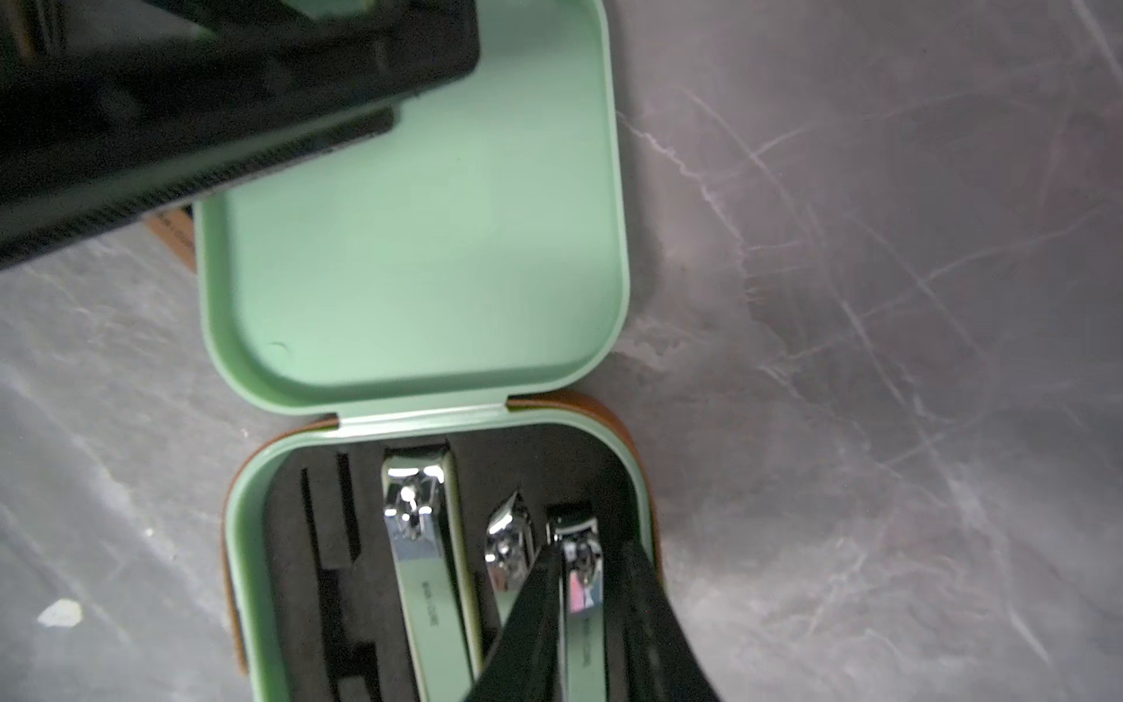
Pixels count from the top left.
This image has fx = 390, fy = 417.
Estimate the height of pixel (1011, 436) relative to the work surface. 0 cm
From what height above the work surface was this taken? 11 cm
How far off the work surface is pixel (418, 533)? 2 cm
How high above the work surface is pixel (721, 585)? 0 cm
